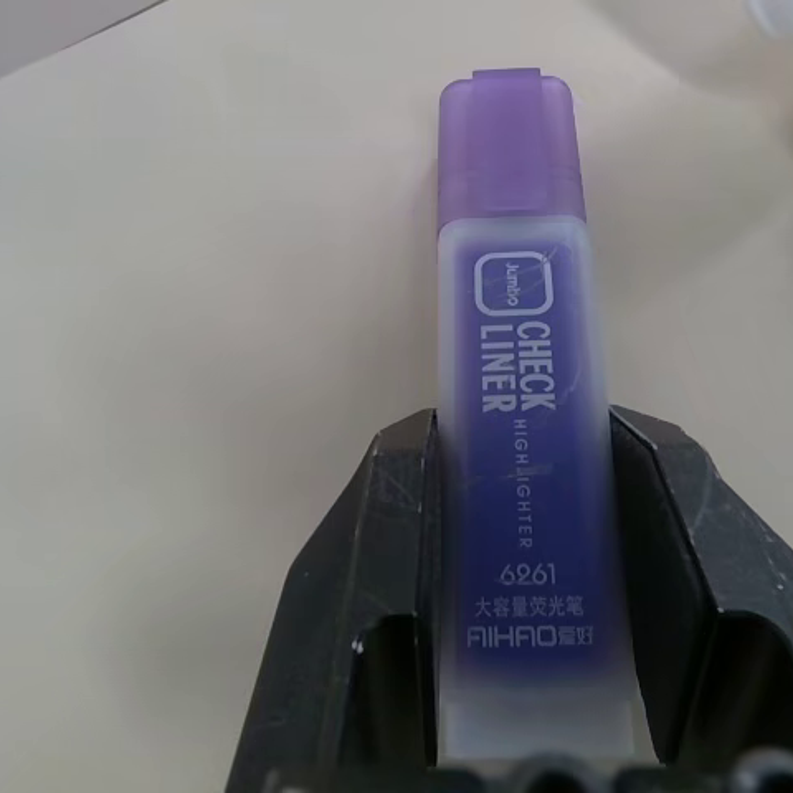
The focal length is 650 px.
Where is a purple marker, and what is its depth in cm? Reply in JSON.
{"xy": [539, 656], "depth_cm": 7.5}
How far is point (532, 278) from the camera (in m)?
0.094
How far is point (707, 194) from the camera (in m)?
0.126
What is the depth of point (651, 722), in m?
0.070
